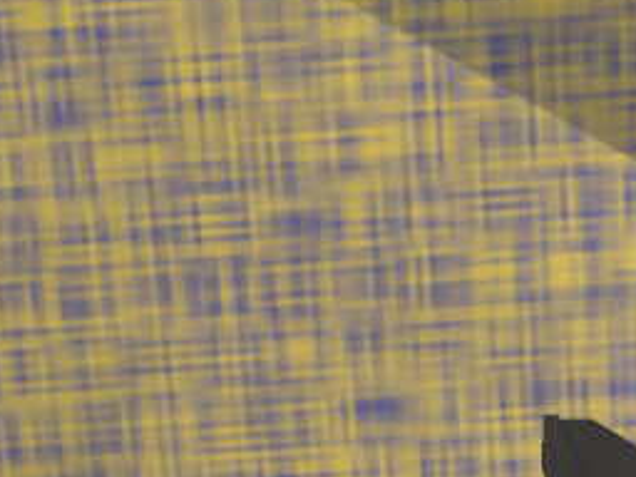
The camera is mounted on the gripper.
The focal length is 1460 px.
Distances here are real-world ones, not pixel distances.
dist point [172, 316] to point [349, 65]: 8.2 centimetres
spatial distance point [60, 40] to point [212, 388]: 10.1 centimetres
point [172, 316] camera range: 39.1 centimetres
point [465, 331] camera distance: 39.1 centimetres
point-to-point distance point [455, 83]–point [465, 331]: 6.7 centimetres
